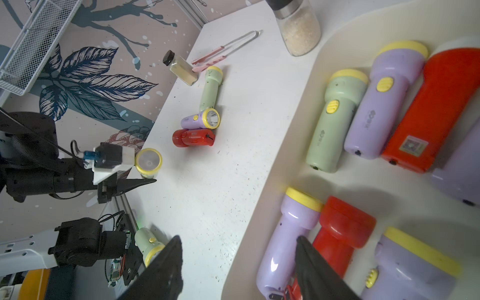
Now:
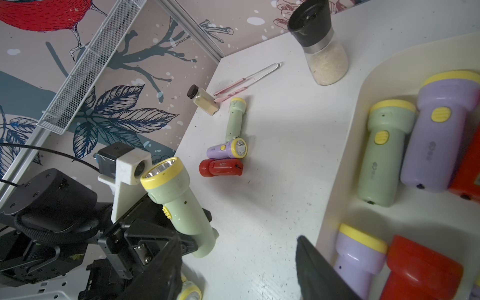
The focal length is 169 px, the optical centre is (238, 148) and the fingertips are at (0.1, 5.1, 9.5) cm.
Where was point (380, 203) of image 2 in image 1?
[323, 169]
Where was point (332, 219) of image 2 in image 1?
[279, 183]
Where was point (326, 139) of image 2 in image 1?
[288, 110]
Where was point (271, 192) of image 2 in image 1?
[237, 161]
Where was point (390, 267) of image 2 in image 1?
[320, 223]
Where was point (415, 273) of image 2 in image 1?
[338, 227]
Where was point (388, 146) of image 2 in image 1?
[337, 115]
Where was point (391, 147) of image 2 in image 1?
[339, 116]
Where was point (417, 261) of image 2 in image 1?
[341, 216]
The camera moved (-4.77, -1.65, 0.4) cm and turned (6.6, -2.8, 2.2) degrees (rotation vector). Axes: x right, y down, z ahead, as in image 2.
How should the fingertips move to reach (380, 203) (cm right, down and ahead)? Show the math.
Match in image 1: (323, 169)
Lens distortion: small
With the camera's turn undone = (323, 169) rotated by (-6.6, 2.8, -2.2) degrees = (337, 186)
Disparity in x = 337 - 380 = -43 px
Pixels from centre = 337 - 238 = 99 px
Depth = (focal length * move right - pixels from centre * move ahead) / disparity = (169 * (-4.77) - 99 * 0.4) / (-43) = (-806.13 - 39.6) / (-43) = -845.73 / (-43) = 19.7 cm
Right of the camera: about 16.6 cm
Down from the camera: about 6.1 cm
Offset = (right, down, depth) - fingertips = (16.6, 6.1, 19.7) - (0.1, 5.1, 9.5) = (16.5, 1.0, 10.2) cm
Between the fingers? no
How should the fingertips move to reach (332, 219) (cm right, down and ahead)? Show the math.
Match in image 1: (279, 183)
Lens distortion: small
With the camera's turn undone = (279, 183) rotated by (-6.6, 2.8, -2.2) degrees = (291, 203)
Disparity in x = 291 - 332 = -41 px
Pixels from centre = 291 - 238 = 53 px
Depth = (focal length * move right - pixels from centre * move ahead) / disparity = (169 * (-4.77) - 53 * 0.4) / (-41) = (-806.13 - 21.2) / (-41) = -827.33 / (-41) = 20.2 cm
Right of the camera: about 11.3 cm
Down from the camera: about 8.0 cm
Offset = (right, down, depth) - fingertips = (11.3, 8.0, 20.2) - (0.1, 5.1, 9.5) = (11.2, 2.9, 10.7) cm
Between the fingers? no
